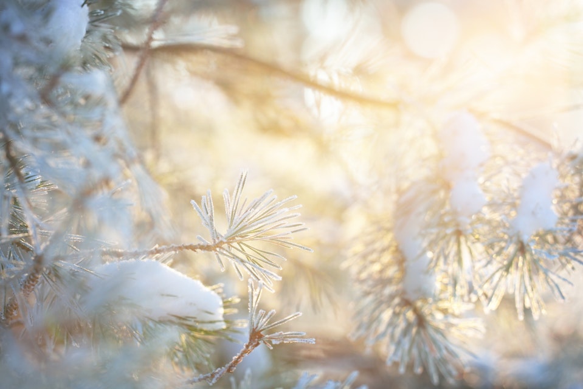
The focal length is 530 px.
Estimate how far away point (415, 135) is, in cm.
38.4
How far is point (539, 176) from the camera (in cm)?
31.8
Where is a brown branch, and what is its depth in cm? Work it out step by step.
Location: (323, 86)
Edges: (122, 46), (549, 144)
Size in pixels = sqrt((549 - 122)^2 + (144 - 46)^2) = 438 px
Physical size ≈ 36.0 cm
Depth = focal length * physical size / size in pixels = 530 * 36.0 / 438 = 43.6 cm
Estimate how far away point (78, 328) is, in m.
0.266
